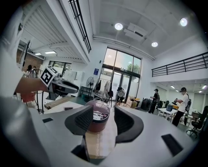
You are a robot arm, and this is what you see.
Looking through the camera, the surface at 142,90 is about 3.62 m away.
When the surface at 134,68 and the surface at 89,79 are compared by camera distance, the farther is the surface at 134,68.
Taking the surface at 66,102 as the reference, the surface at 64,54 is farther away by 2.08 m.
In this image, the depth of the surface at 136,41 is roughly 3.24 m.
